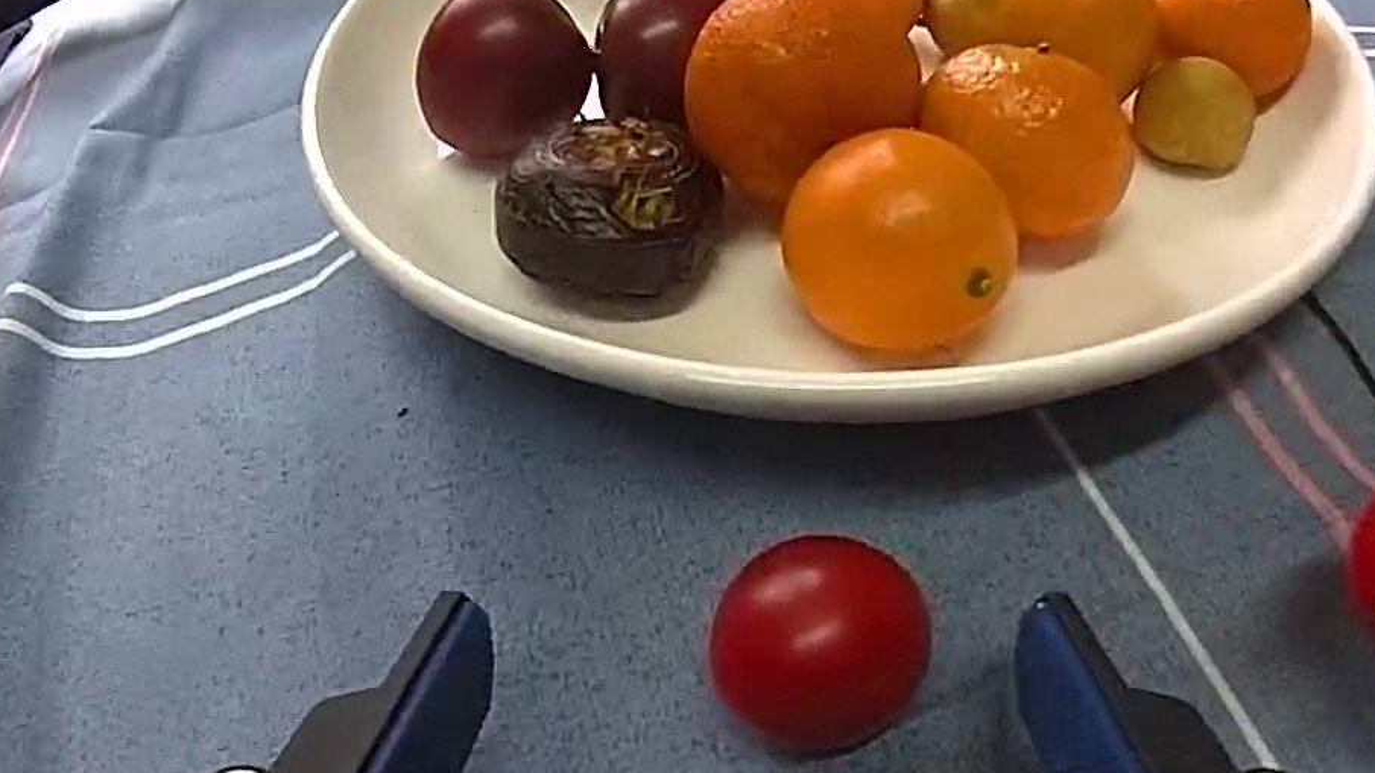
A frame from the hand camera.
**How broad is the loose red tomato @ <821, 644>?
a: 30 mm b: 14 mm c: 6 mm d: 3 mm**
a

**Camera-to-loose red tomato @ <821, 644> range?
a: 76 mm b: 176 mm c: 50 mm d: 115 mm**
d

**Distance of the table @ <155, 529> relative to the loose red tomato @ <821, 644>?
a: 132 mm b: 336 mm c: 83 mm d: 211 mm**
a

